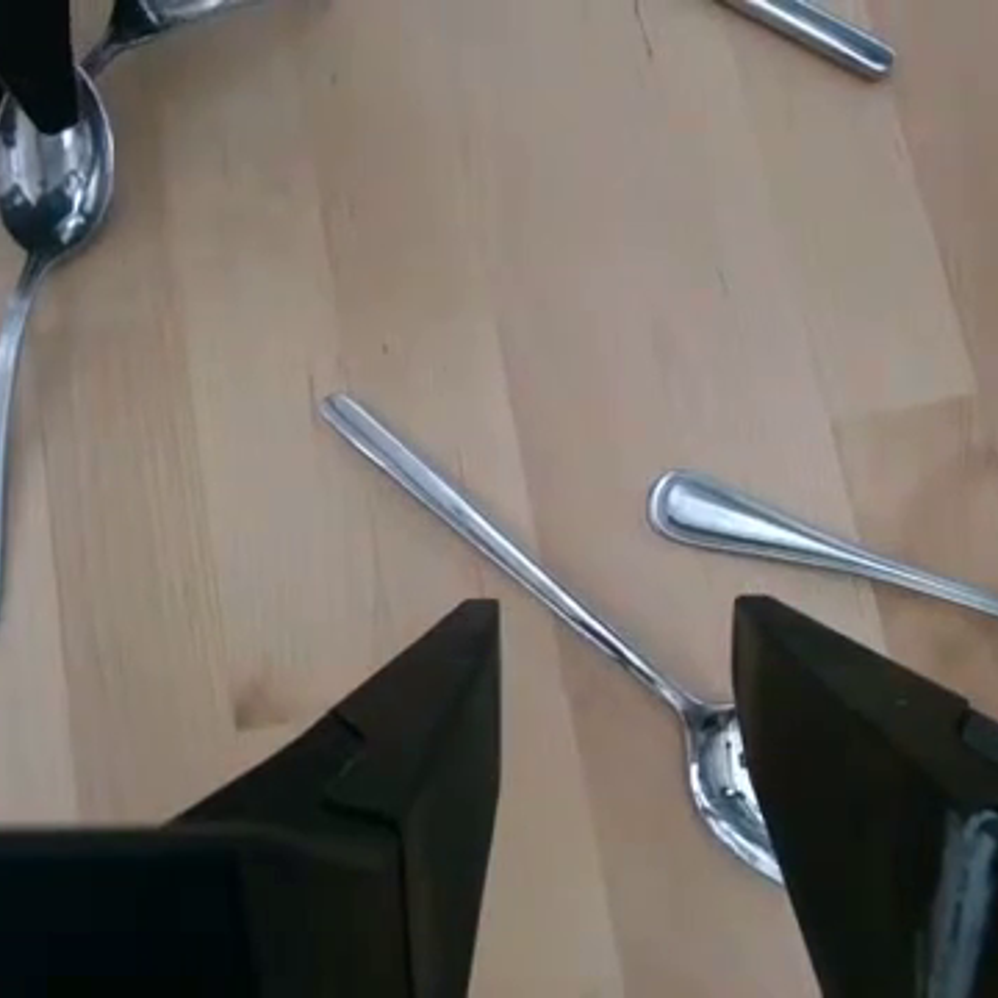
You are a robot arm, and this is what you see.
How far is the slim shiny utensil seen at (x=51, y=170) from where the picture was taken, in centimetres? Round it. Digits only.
27
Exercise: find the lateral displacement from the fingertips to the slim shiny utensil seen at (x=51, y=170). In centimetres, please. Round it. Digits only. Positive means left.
15
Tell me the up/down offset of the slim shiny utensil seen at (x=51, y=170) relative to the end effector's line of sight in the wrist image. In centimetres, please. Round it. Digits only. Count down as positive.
-5
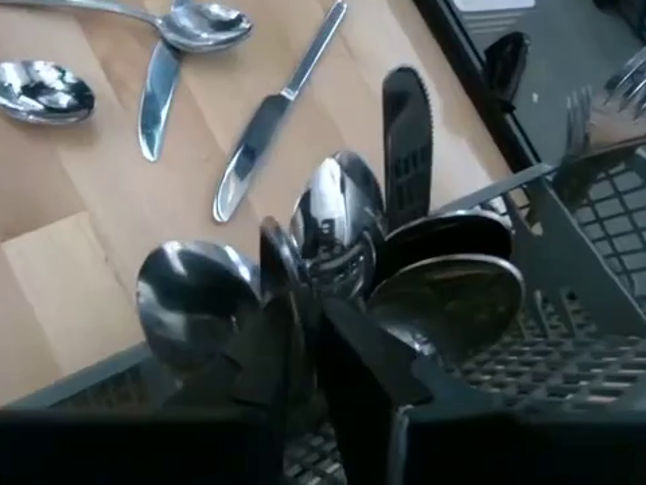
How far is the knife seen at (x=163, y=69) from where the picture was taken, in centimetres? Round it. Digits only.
29
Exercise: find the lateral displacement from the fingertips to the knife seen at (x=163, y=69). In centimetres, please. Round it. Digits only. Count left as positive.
8
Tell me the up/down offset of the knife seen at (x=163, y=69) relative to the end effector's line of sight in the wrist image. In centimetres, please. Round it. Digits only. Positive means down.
-6
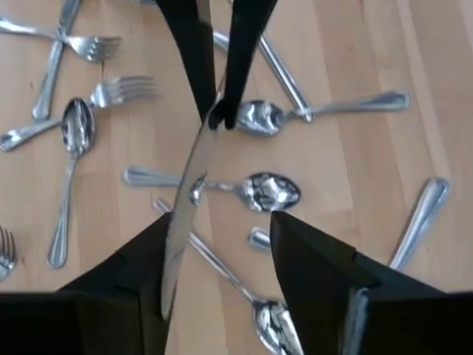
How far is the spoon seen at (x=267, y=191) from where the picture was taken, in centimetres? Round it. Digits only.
30
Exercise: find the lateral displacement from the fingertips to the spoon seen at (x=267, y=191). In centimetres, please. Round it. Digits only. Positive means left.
-6
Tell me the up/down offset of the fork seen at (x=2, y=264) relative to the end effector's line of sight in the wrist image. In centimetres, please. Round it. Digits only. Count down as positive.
15
